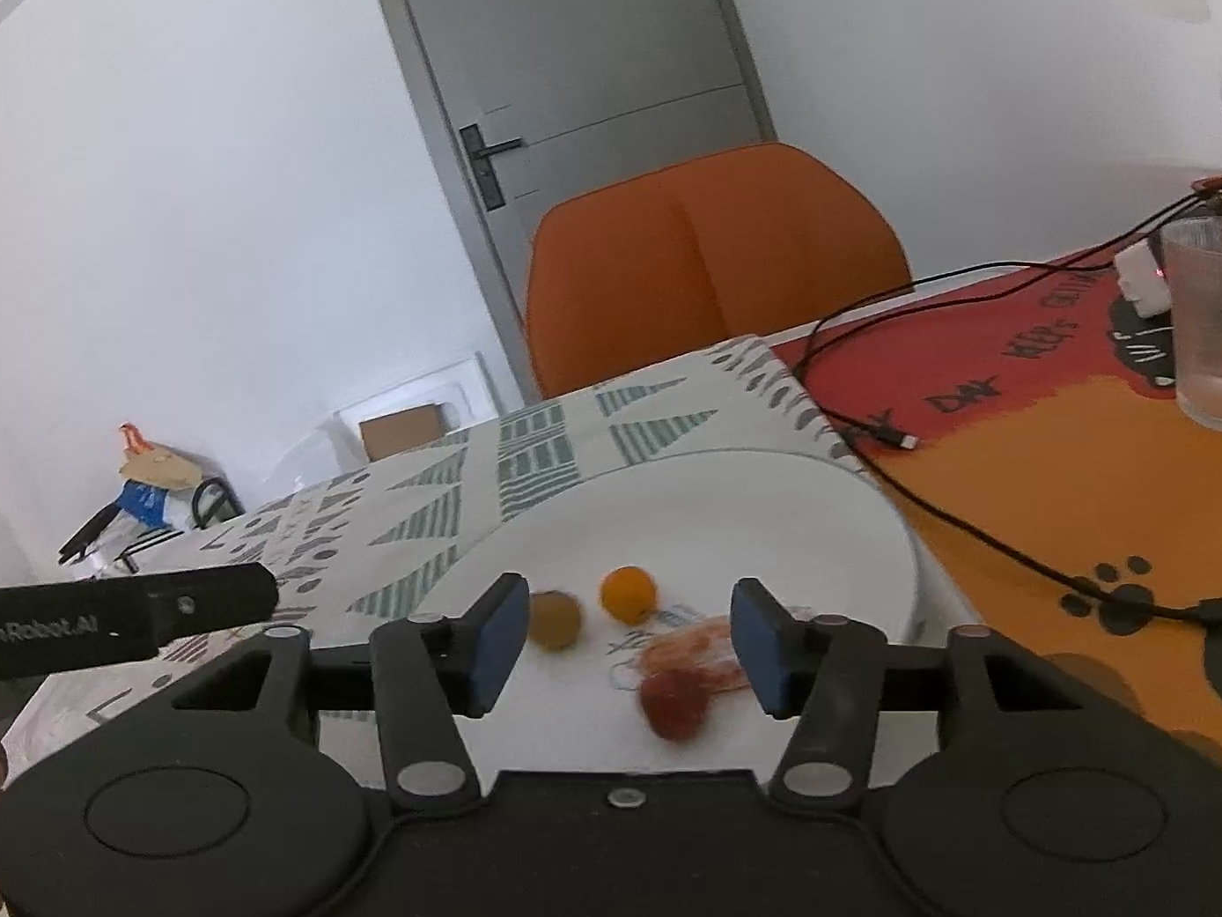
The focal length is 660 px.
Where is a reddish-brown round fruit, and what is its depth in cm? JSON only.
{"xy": [673, 706], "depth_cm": 20.8}
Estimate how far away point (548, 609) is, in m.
0.272
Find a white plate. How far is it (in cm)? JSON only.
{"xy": [748, 503], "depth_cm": 29.6}
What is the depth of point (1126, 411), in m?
0.296
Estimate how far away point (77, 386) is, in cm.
163.8
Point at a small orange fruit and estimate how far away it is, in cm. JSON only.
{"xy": [628, 593], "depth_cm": 27.1}
